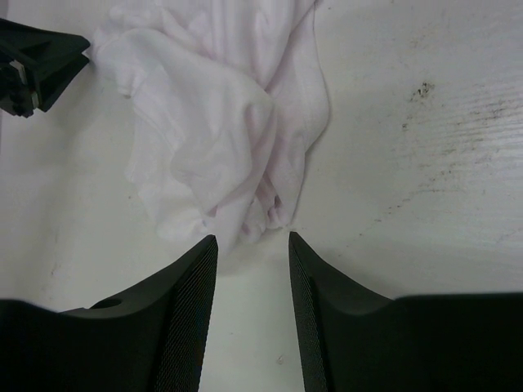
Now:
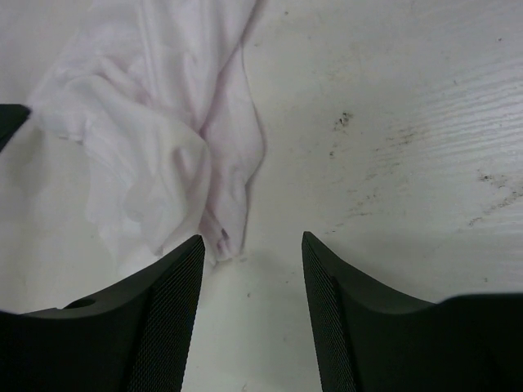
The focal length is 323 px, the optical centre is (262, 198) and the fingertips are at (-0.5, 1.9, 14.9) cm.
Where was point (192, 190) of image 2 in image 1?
[256, 150]
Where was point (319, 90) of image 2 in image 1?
[397, 58]
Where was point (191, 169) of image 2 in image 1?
[259, 128]
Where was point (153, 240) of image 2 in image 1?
[207, 199]
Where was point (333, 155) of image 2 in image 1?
[406, 127]
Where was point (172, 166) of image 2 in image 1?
[242, 121]
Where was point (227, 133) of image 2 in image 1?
[292, 97]
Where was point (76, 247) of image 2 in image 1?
[112, 205]
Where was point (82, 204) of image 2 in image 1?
[122, 162]
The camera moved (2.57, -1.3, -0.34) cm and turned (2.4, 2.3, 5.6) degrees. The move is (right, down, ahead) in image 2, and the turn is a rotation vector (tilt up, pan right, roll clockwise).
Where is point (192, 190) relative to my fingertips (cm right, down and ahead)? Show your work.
In image 1: (256, 150)
Lens distortion: small
With the camera's turn undone = (256, 150) rotated by (-2.4, -2.3, -5.6) degrees = (239, 165)
Shift in x = 239 - 192 = 47 px
Pixels from centre = 239 - 262 = -23 px
Depth = (focal length * move right - pixels from centre * move ahead) / shift = (323 * 2.57 - (-23) * (-0.34)) / 47 = (830.11 - 7.82) / 47 = 822.29 / 47 = 17.5 cm
Right of the camera = (x - centre x) * depth / focal length = (192 - 262) * 17.5 / 323 = -3.8 cm
Down from the camera = (y - centre y) * depth / focal length = (190 - 198) * 17.5 / 323 = -0.4 cm
Offset = (right, down, depth) - fingertips = (-3.8, -0.4, 17.5) - (-0.5, 1.9, 14.9) = (-3.3, -2.3, 2.6) cm
Is that point where the fingertips would close? no
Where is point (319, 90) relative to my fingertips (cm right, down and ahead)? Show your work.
In image 1: (397, 58)
Lens distortion: small
With the camera's turn undone = (397, 58) rotated by (-2.4, -2.3, -5.6) degrees = (367, 64)
Shift in x = 367 - 319 = 48 px
Pixels from centre = 367 - 262 = 105 px
Depth = (focal length * move right - pixels from centre * move ahead) / shift = (323 * 2.57 - 105 * (-0.34)) / 48 = (830.11 - (-35.7)) / 48 = 865.81 / 48 = 18.0 cm
Right of the camera = (x - centre x) * depth / focal length = (319 - 262) * 18.0 / 323 = 3.2 cm
Down from the camera = (y - centre y) * depth / focal length = (90 - 198) * 18.0 / 323 = -6.0 cm
Offset = (right, down, depth) - fingertips = (3.2, -6.0, 18.0) - (-0.5, 1.9, 14.9) = (3.7, -7.9, 3.1) cm
Is that point where the fingertips would close? no
